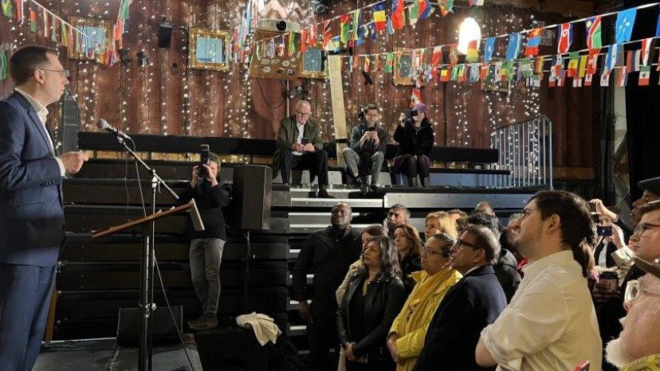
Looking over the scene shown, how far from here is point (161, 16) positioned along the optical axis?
1057 centimetres

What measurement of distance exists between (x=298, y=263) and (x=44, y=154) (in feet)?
11.4

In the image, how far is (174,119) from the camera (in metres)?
10.7

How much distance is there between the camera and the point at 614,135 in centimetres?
1242

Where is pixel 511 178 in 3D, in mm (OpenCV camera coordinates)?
(3352, -125, 11231)

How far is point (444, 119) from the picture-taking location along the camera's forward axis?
12106 mm

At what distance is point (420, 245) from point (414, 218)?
346 cm

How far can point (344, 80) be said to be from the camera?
1159 cm

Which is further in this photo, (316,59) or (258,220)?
(316,59)

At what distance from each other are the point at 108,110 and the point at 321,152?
4143 millimetres

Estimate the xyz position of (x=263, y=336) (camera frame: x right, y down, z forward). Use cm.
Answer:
(-61, 140, 565)

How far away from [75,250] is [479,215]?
431 cm

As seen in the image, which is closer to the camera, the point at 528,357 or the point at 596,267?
the point at 528,357

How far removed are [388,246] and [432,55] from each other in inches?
259

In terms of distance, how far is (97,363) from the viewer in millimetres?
4579

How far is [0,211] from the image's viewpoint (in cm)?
260

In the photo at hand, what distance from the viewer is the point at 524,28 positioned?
12.6 metres

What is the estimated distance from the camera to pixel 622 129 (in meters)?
12.3

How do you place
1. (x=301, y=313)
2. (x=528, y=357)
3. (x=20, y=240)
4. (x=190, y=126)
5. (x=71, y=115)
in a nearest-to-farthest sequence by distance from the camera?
1. (x=528, y=357)
2. (x=20, y=240)
3. (x=301, y=313)
4. (x=71, y=115)
5. (x=190, y=126)

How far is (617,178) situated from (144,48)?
9.42 meters

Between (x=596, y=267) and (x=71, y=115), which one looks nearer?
(x=596, y=267)

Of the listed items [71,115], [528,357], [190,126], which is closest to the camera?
[528,357]

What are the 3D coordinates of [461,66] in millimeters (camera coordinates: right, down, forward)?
(2090, -1899, 9706)
